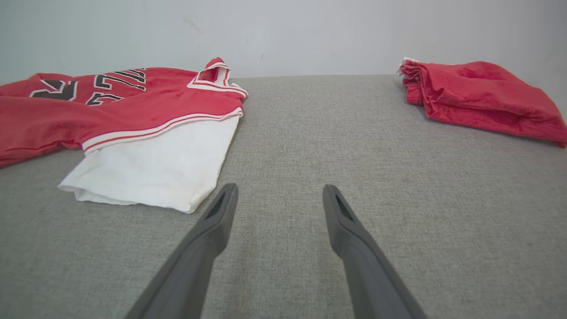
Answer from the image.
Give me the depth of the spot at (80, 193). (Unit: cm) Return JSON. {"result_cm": 18}
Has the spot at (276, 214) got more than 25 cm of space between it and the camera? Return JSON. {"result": false}
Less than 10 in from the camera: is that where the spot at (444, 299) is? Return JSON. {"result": true}
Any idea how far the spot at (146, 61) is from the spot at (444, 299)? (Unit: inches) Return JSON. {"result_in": 30}
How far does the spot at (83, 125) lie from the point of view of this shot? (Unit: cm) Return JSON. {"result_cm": 22}
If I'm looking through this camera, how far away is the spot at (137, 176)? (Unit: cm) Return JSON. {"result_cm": 19}
